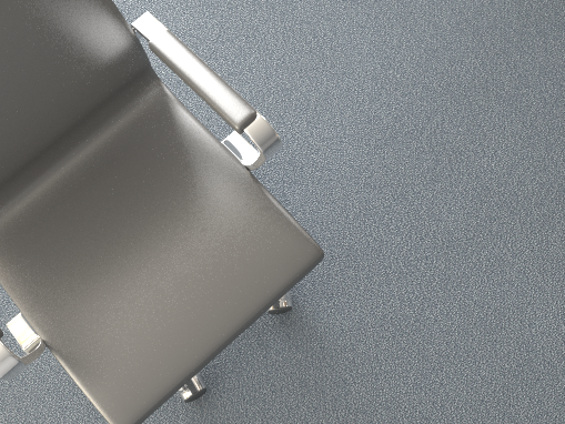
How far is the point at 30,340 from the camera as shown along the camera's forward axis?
6.06ft

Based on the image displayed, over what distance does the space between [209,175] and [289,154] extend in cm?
59

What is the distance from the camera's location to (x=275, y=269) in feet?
5.94

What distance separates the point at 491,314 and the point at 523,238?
0.20 meters

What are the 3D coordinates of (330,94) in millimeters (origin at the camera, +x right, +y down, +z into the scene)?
(121, -297, 2483)

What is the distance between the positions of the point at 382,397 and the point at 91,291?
76cm

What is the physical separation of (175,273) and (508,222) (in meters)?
0.90

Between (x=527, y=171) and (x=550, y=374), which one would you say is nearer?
(x=550, y=374)

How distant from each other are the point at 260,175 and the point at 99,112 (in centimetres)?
60

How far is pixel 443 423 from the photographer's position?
7.28 feet

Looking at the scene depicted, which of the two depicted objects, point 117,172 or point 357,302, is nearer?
point 117,172

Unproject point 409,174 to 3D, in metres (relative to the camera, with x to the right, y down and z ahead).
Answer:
(0.31, -0.09, 2.40)

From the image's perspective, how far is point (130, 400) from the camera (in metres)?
1.77

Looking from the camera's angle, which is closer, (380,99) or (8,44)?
(8,44)

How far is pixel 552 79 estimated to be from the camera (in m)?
2.42

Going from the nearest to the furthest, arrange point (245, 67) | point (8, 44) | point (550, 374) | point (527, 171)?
1. point (8, 44)
2. point (550, 374)
3. point (527, 171)
4. point (245, 67)

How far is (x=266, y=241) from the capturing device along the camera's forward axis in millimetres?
1820

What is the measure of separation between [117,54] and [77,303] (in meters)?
0.46

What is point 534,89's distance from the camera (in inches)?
95.4

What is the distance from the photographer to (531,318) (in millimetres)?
2263

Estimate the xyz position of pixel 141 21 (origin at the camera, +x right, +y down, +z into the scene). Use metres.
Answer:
(-0.26, -0.35, 1.81)

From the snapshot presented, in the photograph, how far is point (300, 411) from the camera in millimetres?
2267

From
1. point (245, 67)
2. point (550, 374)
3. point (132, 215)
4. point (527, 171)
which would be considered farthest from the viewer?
point (245, 67)
